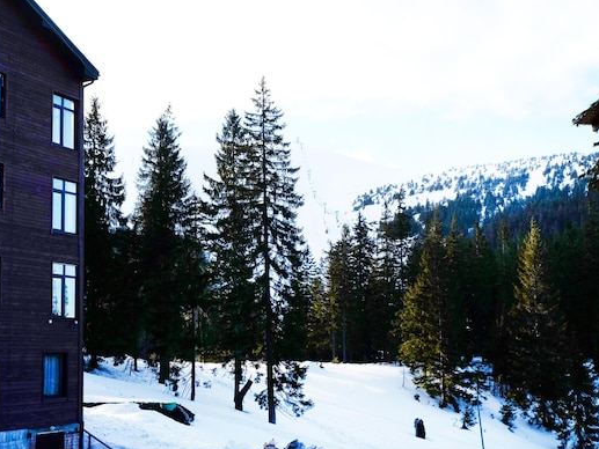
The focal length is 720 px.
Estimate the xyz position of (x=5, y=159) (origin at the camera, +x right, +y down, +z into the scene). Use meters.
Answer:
(-9.43, -2.10, 23.06)

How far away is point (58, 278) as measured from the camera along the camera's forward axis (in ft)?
80.8

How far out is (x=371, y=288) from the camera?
7427cm

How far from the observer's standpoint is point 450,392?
53545mm

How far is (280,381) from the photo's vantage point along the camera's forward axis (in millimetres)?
37330

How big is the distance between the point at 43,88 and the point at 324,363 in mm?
47478

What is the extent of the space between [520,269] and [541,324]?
12.2 meters

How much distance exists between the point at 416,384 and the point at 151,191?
2690cm

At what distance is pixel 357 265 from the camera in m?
76.1

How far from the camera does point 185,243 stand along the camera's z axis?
1636 inches

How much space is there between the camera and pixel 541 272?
50854 millimetres

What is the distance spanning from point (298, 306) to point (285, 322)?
1.11 m

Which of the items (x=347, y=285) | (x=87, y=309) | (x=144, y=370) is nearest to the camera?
(x=87, y=309)

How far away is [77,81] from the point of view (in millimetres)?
26334

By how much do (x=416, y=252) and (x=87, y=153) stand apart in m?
45.6

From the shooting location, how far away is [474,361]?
68.6 metres

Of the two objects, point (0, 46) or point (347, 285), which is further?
point (347, 285)

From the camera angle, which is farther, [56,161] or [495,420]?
[495,420]

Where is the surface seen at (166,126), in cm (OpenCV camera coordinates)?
(-813, -598, 4389)

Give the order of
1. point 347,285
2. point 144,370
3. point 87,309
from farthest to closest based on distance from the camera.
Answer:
point 347,285, point 144,370, point 87,309

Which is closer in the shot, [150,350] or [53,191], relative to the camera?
[53,191]

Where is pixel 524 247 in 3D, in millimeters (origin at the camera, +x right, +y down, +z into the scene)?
(21794, 2191, 69711)

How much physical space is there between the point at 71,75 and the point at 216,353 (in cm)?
1971
